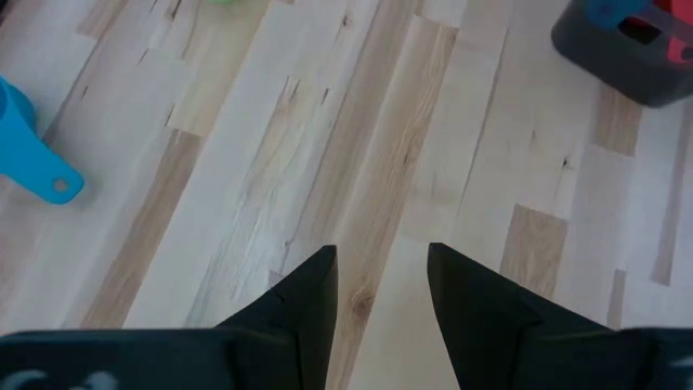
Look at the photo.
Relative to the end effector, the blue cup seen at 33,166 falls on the left.
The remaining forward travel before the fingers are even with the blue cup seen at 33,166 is 15 cm.
